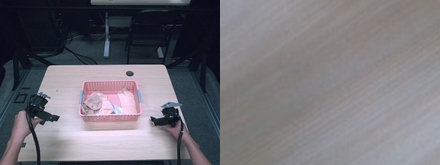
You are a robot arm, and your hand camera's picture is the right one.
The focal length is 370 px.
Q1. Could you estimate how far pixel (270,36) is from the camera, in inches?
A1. 8.0

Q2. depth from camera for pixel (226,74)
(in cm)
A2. 19.7

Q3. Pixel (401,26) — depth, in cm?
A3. 22.2

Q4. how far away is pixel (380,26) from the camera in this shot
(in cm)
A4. 21.9

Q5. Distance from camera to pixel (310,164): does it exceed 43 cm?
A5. No

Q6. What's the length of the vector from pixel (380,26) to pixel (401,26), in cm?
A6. 1.2

